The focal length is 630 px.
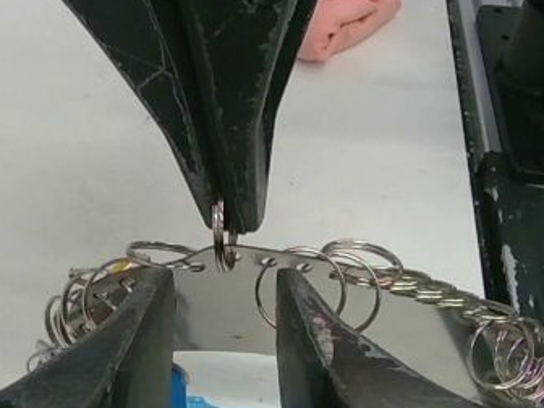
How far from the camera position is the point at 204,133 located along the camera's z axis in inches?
4.89

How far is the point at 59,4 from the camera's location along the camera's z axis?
503mm

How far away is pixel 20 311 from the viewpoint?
304 mm

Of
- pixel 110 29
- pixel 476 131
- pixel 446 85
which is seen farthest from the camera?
pixel 446 85

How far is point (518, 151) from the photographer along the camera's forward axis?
1.285 feet

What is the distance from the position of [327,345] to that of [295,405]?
12 millimetres

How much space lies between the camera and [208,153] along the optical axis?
12.9 centimetres

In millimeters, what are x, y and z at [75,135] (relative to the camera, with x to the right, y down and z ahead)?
(-125, -44, 395)

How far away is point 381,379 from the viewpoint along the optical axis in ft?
0.278

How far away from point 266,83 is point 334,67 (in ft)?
1.192

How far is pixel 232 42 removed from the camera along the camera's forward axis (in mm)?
100

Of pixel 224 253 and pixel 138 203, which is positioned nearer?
pixel 224 253

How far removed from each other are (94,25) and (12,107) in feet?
1.131

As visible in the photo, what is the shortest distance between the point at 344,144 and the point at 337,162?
0.017 m

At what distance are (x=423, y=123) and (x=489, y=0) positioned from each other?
0.592 feet

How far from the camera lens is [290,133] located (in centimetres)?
40.8

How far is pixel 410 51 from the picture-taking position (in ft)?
1.586

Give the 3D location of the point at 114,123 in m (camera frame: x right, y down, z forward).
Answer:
(-0.103, -0.052, 0.404)

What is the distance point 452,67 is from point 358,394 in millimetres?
428

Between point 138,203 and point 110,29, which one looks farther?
point 138,203

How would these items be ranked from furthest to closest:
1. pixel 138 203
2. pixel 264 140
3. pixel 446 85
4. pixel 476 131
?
1. pixel 446 85
2. pixel 476 131
3. pixel 138 203
4. pixel 264 140

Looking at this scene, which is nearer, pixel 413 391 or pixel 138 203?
pixel 413 391

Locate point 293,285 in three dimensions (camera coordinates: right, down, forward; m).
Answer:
(0.004, 0.017, 0.129)
